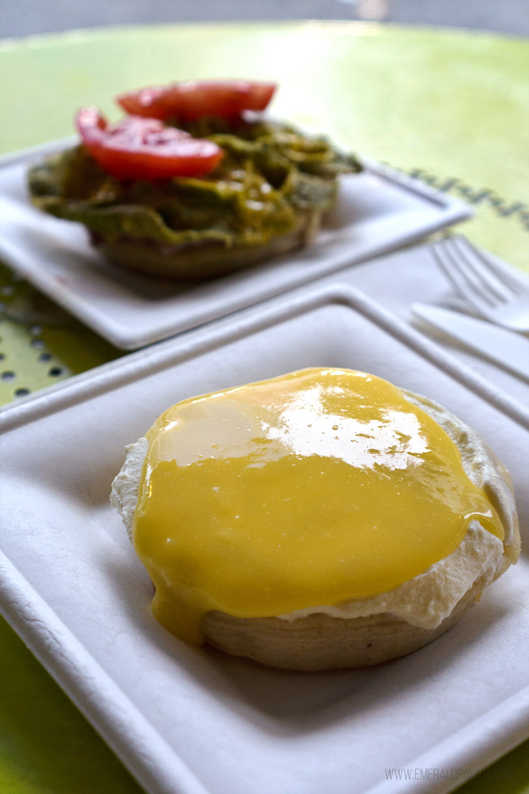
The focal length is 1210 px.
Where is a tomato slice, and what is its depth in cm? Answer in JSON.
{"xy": [198, 99], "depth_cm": 47.7}
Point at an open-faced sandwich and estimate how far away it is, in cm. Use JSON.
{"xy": [314, 520], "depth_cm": 27.8}
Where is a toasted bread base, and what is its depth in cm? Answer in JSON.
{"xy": [326, 638], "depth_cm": 27.3}
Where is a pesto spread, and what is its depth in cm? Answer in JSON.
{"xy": [205, 203], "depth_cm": 42.0}
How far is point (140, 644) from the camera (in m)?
0.269
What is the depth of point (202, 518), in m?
0.280
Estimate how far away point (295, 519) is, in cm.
27.9
